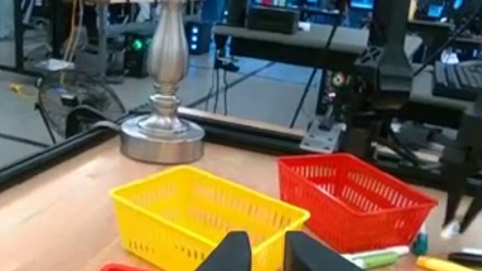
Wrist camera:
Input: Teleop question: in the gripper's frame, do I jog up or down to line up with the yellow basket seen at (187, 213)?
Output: down
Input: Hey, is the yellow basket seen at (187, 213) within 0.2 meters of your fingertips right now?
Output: nope
